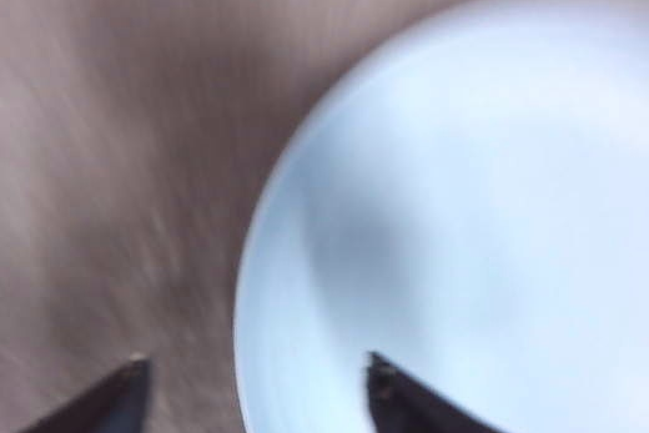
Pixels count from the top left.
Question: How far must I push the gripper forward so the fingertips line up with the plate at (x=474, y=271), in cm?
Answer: 7.2 cm

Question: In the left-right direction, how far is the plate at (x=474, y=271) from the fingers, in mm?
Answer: 77 mm right

